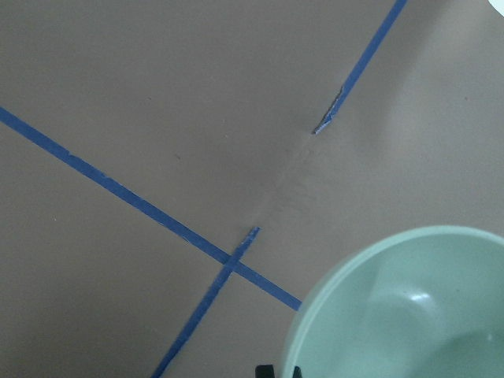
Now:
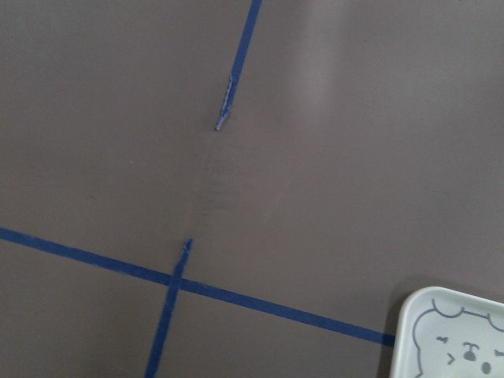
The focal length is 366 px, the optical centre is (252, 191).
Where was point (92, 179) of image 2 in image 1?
[184, 136]
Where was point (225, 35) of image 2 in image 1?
[351, 43]
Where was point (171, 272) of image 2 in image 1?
[230, 253]
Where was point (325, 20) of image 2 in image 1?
[440, 67]
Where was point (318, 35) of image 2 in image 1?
[430, 79]
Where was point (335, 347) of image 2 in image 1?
hidden
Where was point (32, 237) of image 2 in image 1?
[108, 173]
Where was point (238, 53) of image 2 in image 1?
[356, 66]
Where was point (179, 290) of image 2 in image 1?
[233, 272]
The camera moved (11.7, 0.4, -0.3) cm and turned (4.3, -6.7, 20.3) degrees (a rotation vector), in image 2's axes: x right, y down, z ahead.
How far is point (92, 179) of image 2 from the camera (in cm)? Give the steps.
In image 1: (184, 136)
Lens distortion: small
Without the rotation = (184, 136) rotated by (-4.3, 6.7, -20.3) degrees = (217, 183)
Parallax in x = 217 - 92 = 125 px
Pixels from centre = 217 - 252 = -35 px
Depth = (focal length * move right - pixels from centre * move ahead) / parallax = (366 * 11.7 - (-35) * (-0.3)) / 125 = (4282.2 - 10.5) / 125 = 4271.7 / 125 = 34.2 cm
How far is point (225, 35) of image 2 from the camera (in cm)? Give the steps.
In image 1: (351, 43)
Lens distortion: small
Without the rotation = (351, 43) rotated by (-4.3, 6.7, -20.3) degrees = (340, 37)
Parallax in x = 340 - 225 = 115 px
Pixels from centre = 340 - 252 = 88 px
Depth = (focal length * move right - pixels from centre * move ahead) / parallax = (366 * 11.7 - 88 * (-0.3)) / 115 = (4282.2 - (-26.4)) / 115 = 4308.6 / 115 = 37.5 cm
